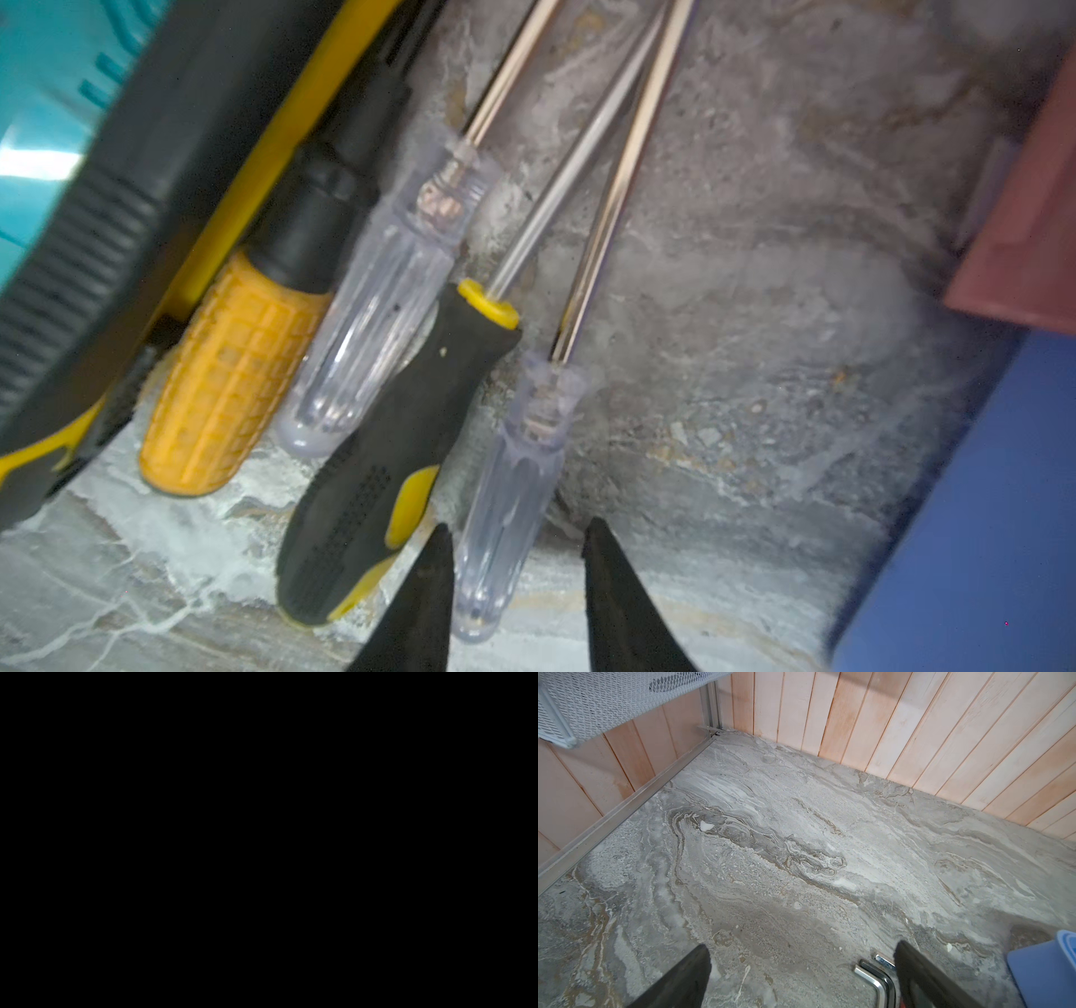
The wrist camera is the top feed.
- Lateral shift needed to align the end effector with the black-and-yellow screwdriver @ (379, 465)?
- Left by 1.0 inches
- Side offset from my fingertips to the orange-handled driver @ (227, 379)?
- Left by 2.1 inches
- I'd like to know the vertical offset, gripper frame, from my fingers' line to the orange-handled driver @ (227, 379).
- Up by 1.8 inches
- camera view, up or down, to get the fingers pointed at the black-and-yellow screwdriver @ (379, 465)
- Up
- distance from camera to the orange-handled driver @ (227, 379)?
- 2.9 inches
